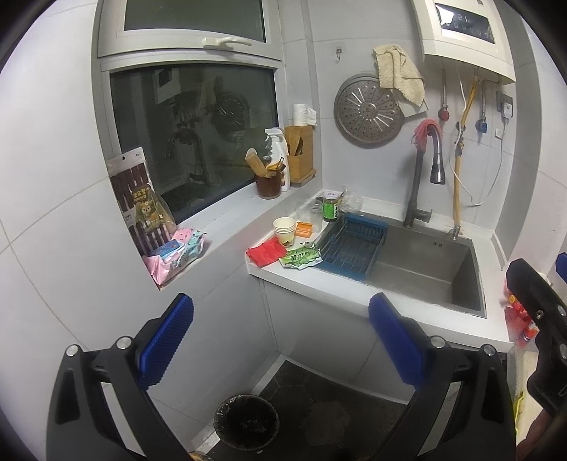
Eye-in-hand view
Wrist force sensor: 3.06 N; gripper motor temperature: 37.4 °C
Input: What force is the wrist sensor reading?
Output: The wrist force sensor reads 3.06 N.
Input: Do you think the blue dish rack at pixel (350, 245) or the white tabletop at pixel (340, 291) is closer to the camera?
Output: white tabletop
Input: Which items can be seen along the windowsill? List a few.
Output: White spray bottle, wooden block, dark utensil pot, patterned bag
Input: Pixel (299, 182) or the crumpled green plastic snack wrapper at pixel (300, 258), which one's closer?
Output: crumpled green plastic snack wrapper at pixel (300, 258)
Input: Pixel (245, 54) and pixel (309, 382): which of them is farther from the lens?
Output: pixel (309, 382)
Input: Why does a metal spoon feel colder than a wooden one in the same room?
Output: Metal conducts heat away from your hand faster than wood does.
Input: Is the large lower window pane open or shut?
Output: Shut
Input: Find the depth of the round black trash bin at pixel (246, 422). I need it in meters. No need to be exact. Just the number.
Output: 0.74
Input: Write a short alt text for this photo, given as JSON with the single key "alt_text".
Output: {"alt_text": "A kitchen corner with a sink, a white counter and a dark window, seen between a robot gripper's black and blue fingers"}
